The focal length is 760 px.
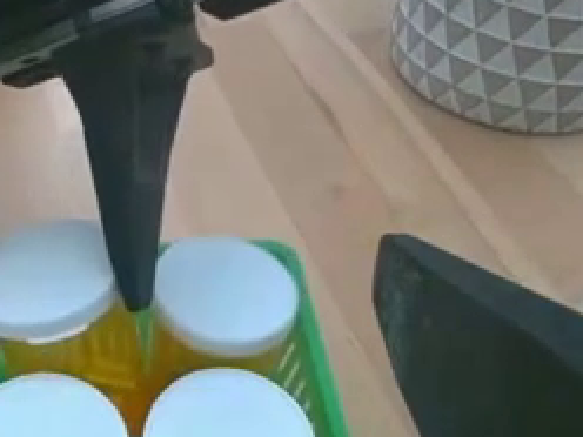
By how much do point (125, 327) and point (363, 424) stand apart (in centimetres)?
10.5

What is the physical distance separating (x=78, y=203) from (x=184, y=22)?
166 mm

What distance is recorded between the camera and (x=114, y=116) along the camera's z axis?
0.664 feet

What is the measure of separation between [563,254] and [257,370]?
177 millimetres

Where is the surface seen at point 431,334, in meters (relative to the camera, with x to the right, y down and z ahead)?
(0.016, 0.014, 0.099)

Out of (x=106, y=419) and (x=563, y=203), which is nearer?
(x=106, y=419)

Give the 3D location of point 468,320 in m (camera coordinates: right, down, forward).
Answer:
(0.019, 0.011, 0.092)

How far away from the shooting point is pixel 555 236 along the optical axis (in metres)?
0.38

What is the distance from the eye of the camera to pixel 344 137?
16.04 inches

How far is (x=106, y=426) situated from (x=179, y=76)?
0.10 meters

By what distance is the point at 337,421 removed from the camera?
223 millimetres

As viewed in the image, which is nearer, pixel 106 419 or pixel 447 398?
pixel 447 398

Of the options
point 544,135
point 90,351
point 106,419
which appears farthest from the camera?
point 544,135

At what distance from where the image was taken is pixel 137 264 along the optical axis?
21.2 centimetres

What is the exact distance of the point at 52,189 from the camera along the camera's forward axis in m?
0.35

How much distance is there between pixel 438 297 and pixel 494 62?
1.072ft

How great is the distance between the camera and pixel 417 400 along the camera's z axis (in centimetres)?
10.4

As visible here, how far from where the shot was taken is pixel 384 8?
1.663ft

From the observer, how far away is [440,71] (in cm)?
42.0

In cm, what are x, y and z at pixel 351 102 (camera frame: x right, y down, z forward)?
(3.0, -6.4, 43.0)

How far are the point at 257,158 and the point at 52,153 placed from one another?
0.334 feet

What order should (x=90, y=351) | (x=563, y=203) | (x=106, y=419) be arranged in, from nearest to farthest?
(x=106, y=419) < (x=90, y=351) < (x=563, y=203)

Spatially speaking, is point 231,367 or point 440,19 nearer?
point 231,367
